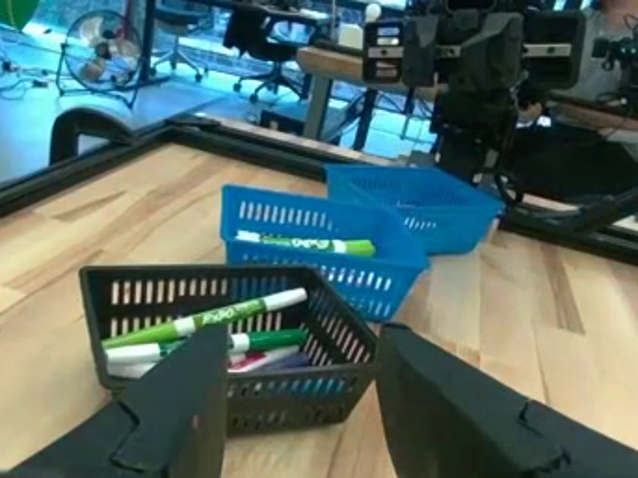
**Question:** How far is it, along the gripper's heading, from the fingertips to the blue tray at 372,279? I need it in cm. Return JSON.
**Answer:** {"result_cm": 30.7}

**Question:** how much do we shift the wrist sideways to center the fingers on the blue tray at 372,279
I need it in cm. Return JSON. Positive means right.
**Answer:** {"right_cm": 7.7}

